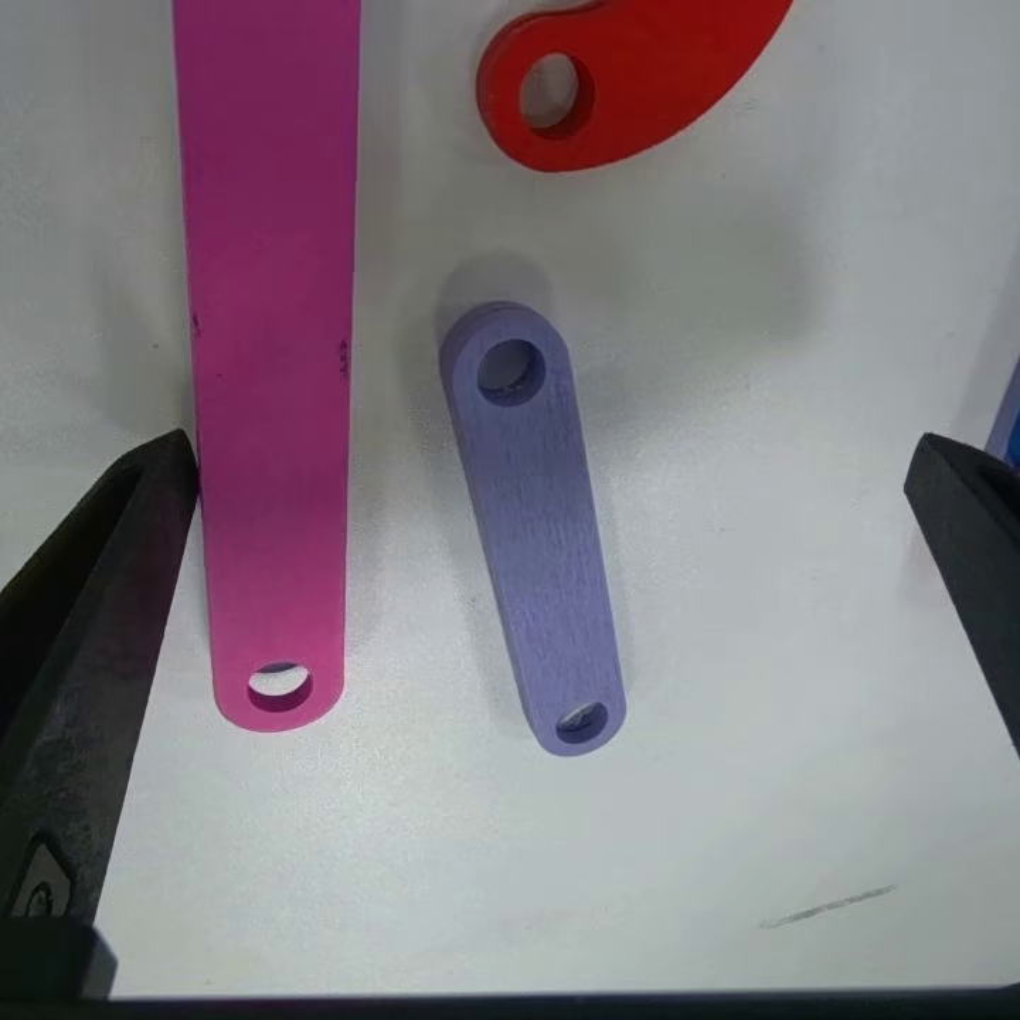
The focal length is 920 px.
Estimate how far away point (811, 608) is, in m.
0.179
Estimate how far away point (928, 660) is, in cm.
19.7
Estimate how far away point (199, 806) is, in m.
0.160
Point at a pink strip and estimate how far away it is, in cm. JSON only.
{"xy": [268, 51], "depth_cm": 9.8}
